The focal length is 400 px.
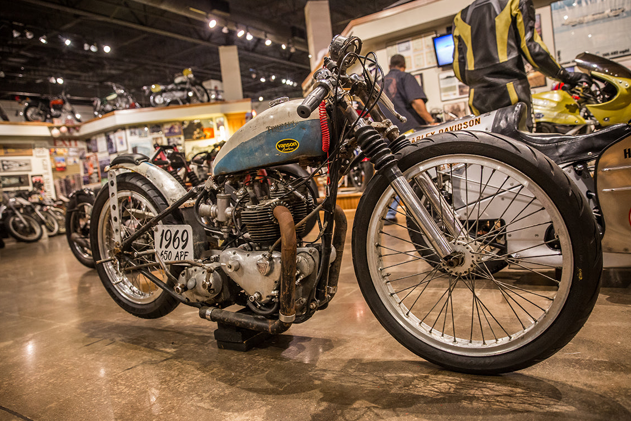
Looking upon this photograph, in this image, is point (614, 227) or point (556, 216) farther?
point (614, 227)

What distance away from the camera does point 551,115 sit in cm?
371

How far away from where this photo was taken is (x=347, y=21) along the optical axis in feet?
44.1

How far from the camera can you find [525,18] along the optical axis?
2.76m

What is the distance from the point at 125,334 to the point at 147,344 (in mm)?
289

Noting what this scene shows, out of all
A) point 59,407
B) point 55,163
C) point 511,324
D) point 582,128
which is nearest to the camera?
point 59,407

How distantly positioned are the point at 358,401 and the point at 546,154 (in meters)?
1.78

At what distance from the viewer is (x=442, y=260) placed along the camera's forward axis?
141 centimetres

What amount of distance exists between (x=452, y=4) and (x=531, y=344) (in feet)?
18.8

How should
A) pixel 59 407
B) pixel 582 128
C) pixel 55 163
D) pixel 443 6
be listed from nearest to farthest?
pixel 59 407
pixel 582 128
pixel 443 6
pixel 55 163

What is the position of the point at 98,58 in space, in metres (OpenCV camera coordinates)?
(-7.92, -5.56, 14.79)

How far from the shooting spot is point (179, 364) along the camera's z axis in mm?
1816

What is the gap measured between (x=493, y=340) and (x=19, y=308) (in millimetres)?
3322

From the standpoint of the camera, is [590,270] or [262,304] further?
[262,304]

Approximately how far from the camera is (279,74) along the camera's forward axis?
65.7ft

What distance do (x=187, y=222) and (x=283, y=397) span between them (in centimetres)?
102

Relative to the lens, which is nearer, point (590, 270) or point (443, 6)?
point (590, 270)

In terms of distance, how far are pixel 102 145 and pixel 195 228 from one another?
39.3 feet

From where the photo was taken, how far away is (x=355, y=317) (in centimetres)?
220

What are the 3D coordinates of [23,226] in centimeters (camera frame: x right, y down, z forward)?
(-618, 33, 858)

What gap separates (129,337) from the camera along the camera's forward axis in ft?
7.37

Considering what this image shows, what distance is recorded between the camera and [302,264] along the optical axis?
5.21ft

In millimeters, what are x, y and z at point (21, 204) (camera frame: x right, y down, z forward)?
(-6298, -126, 8709)
